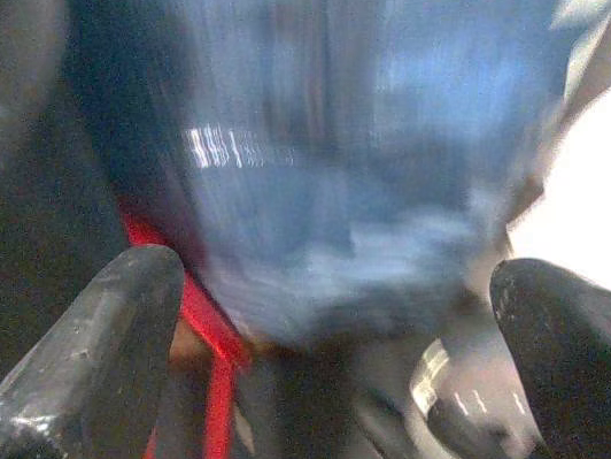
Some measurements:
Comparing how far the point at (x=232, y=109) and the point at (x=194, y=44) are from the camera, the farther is the point at (x=232, y=109).
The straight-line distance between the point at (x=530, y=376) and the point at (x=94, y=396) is 0.077 m.
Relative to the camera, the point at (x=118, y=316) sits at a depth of 0.066 m.
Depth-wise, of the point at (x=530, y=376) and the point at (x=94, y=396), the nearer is the point at (x=94, y=396).
